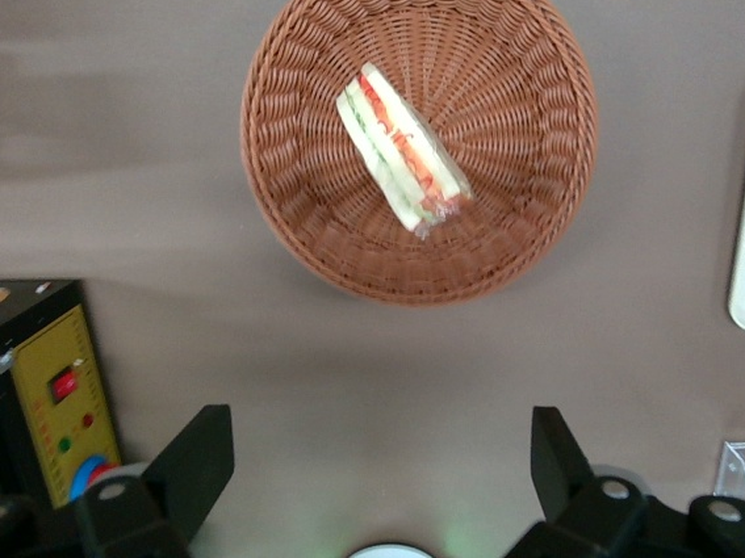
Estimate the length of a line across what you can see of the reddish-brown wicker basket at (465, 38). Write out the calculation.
True size ≈ 28.7 cm
Opposite edges: (242, 124), (595, 124)
Size in pixels = 595 − 242 = 353 px
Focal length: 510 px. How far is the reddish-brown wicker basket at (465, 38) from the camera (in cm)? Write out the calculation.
Distance from the camera = focal length × true size ÷ size in pixels = 510 × 28.7 ÷ 353 = 41.5 cm
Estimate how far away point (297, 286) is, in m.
0.520
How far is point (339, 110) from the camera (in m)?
0.424
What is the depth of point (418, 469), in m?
0.597
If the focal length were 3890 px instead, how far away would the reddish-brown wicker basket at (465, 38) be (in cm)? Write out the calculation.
Distance from the camera = focal length × true size ÷ size in pixels = 3890 × 28.7 ÷ 353 = 316.3 cm
